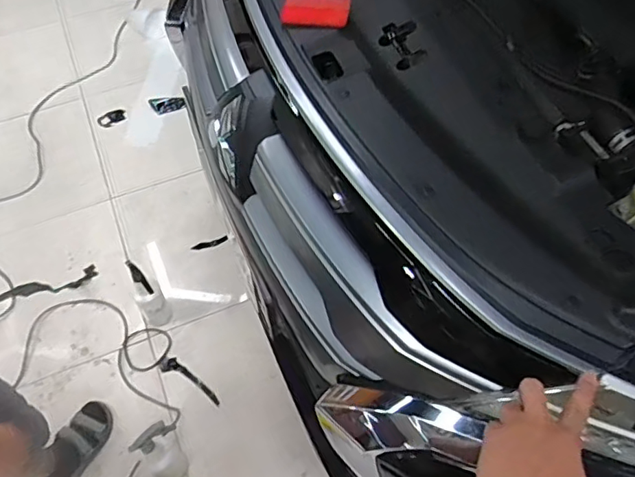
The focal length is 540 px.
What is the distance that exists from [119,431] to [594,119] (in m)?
1.395

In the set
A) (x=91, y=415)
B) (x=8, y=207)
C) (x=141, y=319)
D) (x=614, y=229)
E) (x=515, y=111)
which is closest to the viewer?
(x=614, y=229)

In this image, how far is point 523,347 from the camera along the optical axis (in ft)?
1.790

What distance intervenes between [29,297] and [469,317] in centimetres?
161.1

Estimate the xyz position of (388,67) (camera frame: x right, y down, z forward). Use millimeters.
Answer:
(105, -253, 798)

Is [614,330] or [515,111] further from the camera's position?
[515,111]

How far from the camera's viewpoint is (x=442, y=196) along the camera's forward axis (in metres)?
0.629

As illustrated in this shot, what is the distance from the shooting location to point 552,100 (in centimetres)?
73.4

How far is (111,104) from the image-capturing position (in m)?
2.233

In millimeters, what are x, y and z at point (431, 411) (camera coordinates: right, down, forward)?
(130, 197, 616)

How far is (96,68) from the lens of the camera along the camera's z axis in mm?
2385

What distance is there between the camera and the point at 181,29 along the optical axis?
114.2cm

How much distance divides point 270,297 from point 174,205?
128.5cm

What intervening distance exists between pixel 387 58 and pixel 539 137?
0.257 meters

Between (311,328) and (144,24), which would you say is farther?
(144,24)

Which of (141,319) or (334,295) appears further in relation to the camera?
(141,319)

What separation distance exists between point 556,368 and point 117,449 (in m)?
1.282

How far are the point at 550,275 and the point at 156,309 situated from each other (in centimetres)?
135.9

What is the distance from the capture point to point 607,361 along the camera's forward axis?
1.693 feet

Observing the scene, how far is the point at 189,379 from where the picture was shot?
1.577 metres

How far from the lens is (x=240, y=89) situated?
2.701ft

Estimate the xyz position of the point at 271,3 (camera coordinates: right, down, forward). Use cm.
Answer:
(-7.4, -37.9, 87.1)

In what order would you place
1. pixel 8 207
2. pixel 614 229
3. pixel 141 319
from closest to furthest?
pixel 614 229
pixel 141 319
pixel 8 207
